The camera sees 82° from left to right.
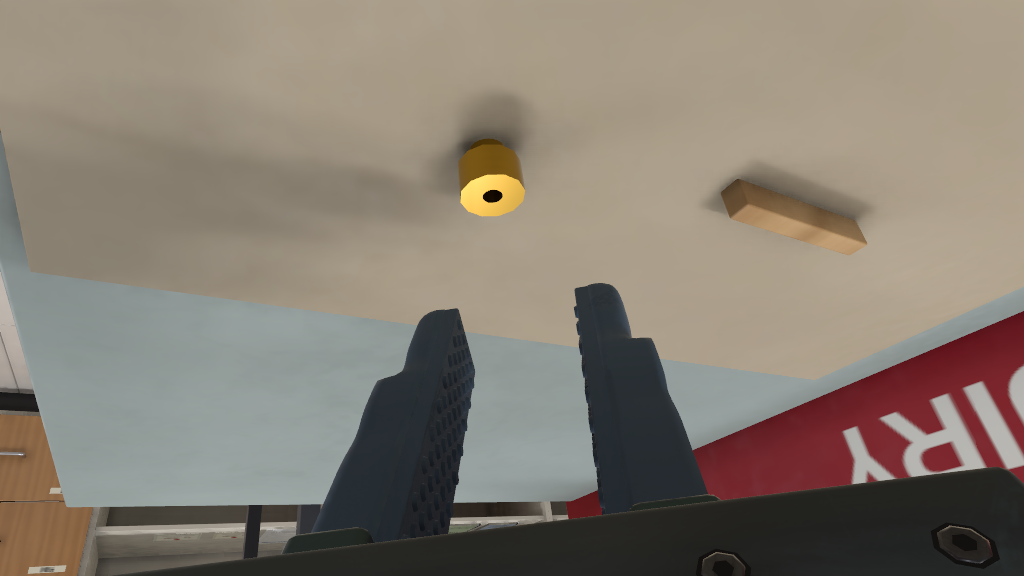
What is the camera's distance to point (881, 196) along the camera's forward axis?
0.259 meters

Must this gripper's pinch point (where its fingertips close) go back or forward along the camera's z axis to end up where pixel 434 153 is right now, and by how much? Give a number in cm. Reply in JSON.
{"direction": "forward", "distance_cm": 5.2}

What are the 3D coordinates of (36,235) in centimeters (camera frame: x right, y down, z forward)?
(-17.5, -1.9, 21.7)

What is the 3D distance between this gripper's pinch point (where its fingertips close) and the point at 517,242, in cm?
10.9

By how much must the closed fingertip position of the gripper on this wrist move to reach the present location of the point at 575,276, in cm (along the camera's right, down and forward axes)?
(2.8, -1.7, 13.5)

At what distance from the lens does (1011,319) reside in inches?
18.34

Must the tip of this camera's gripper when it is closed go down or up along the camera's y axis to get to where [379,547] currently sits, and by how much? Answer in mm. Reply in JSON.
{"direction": "down", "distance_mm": 18}

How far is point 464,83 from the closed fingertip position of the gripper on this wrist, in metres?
0.081

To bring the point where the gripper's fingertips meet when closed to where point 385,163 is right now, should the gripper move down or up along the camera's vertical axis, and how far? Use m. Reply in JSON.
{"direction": "up", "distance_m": 0.054}

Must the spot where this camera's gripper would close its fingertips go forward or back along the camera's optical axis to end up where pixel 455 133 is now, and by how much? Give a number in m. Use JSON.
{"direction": "forward", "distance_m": 0.046}

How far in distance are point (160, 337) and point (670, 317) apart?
280mm

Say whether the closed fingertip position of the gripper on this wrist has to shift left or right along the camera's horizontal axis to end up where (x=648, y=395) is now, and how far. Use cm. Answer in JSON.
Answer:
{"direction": "right", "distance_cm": 2.0}

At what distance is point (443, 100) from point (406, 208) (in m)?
0.055

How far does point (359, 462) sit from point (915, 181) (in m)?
0.261

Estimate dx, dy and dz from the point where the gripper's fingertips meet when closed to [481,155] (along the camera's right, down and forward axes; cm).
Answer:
(-1.3, -5.4, 4.0)

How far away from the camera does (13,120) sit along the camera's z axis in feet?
0.568

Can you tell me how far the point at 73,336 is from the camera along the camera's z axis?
0.303 metres

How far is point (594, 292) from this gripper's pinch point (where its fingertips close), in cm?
2.3

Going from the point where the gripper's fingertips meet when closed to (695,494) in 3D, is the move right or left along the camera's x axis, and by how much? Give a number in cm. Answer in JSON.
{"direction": "right", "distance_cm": 2.2}

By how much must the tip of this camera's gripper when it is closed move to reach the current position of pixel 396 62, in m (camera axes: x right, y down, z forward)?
(-0.036, -0.077, 0.019)
